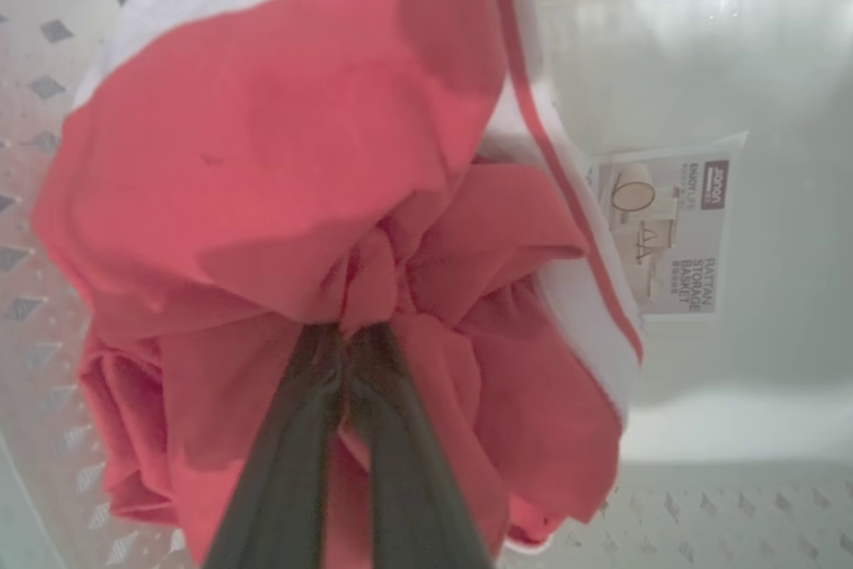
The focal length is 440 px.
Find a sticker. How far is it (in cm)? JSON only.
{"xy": [673, 230], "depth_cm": 15.3}
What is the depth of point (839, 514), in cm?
14.1
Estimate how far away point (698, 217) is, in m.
0.150
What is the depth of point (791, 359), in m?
0.150
